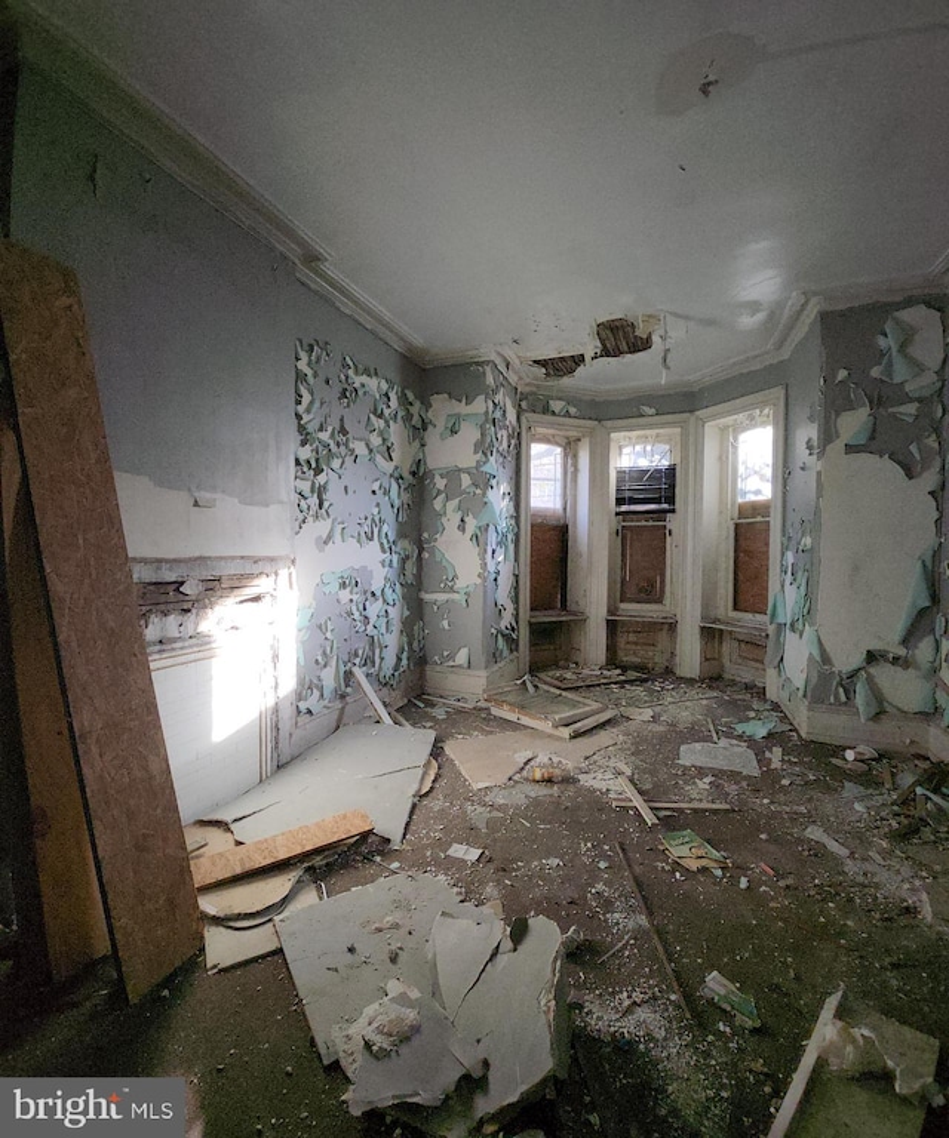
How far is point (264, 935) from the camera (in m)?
1.636
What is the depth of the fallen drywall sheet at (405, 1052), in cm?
117.9
